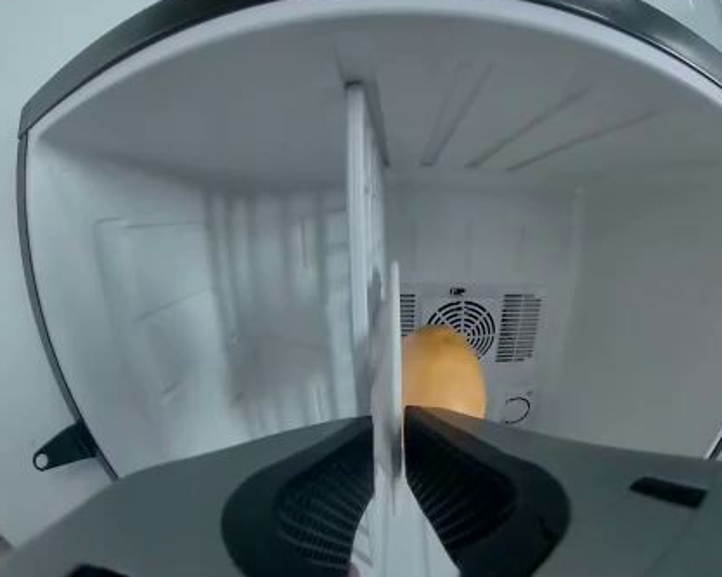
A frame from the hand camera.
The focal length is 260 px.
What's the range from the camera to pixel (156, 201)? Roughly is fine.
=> About 16 centimeters.
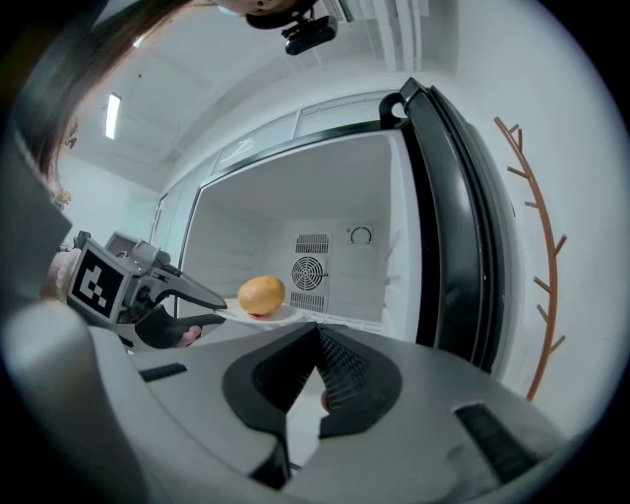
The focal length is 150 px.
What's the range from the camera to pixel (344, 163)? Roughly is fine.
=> About 17 centimeters.
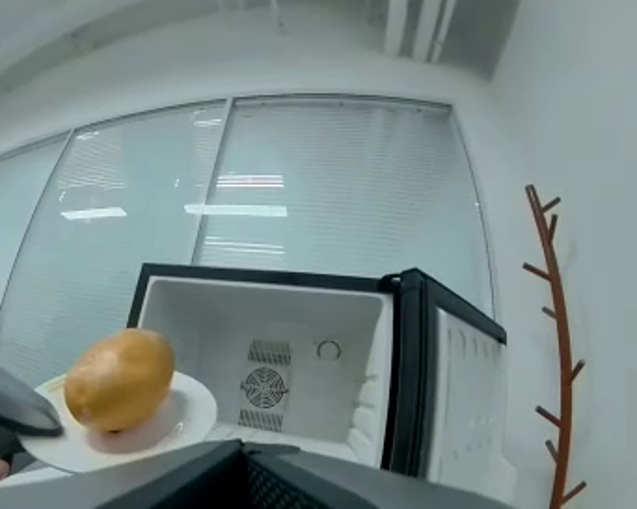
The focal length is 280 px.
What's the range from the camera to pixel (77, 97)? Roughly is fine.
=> About 143 centimeters.
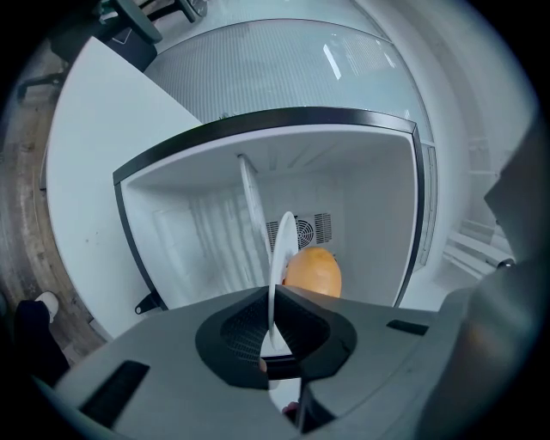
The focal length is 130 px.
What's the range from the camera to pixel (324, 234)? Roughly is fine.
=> About 34 centimeters.
